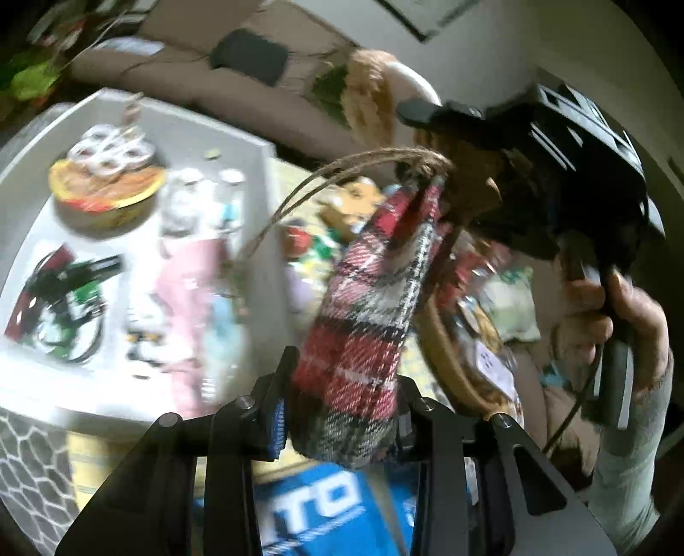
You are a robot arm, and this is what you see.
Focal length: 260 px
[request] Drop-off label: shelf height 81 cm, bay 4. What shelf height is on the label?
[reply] The shelf height on the label is 81 cm.
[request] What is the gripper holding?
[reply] A red plaid drawstring pouch
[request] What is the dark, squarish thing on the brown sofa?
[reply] Cushion
[request] Measure the white tray at (265,205) to point (480,470), straight line. Report lengths in cm. Answer in JSON.
[reply] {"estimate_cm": 30.3}
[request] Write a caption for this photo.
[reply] A black gripper holds up a plaid pouch beside a pale bin of small items in a living room.
